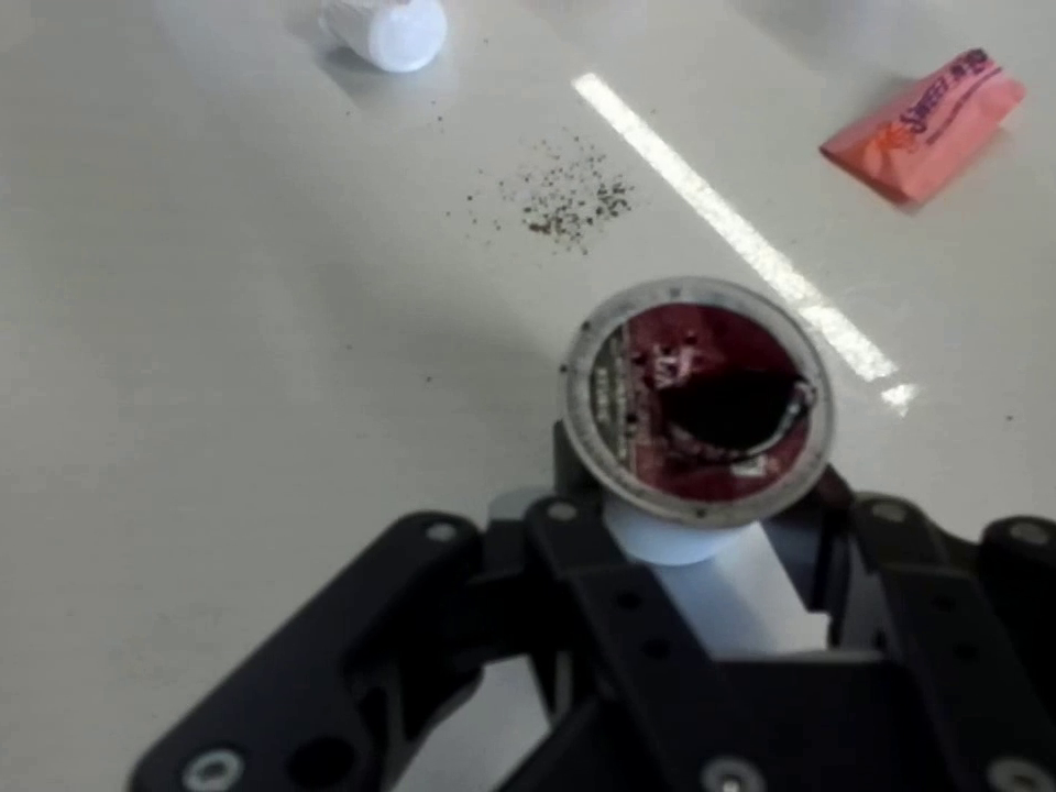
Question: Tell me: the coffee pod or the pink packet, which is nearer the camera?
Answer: The coffee pod

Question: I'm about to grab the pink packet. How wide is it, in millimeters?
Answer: Approximately 29 millimeters

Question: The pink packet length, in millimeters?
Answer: Approximately 51 millimeters

